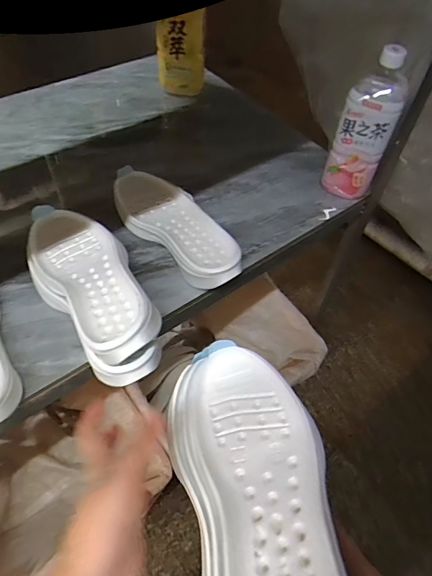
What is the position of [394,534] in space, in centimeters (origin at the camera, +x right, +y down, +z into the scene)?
(54.6, 75.6, 123.5)

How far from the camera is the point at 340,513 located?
120.8 centimetres

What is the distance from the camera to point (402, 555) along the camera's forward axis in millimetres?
1209

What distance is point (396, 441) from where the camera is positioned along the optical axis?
1.399m

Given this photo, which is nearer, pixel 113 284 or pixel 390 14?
pixel 113 284

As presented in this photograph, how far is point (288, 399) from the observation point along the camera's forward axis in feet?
1.167

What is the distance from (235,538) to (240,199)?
51.9 centimetres

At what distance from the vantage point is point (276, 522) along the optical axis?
0.297m

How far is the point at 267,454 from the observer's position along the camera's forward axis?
33.9 cm

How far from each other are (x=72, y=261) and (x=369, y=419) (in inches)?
50.64

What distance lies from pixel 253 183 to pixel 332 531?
55.6 cm

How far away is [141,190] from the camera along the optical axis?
63.1 cm

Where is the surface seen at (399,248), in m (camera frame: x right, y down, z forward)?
(0.822, -0.176, 1.805)

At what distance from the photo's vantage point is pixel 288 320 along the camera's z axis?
1060mm

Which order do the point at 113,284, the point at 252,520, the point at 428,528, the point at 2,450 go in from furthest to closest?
the point at 428,528, the point at 2,450, the point at 113,284, the point at 252,520

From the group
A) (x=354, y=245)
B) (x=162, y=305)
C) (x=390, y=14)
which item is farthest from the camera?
(x=354, y=245)

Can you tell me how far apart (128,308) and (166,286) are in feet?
0.421

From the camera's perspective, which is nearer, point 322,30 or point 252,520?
point 252,520

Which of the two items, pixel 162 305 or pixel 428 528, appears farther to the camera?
pixel 428 528

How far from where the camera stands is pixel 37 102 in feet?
2.741

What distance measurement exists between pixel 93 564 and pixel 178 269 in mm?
379

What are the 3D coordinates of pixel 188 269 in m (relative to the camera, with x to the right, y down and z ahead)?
(-0.038, -0.026, 0.547)

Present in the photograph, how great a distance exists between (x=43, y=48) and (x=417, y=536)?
212.5 cm
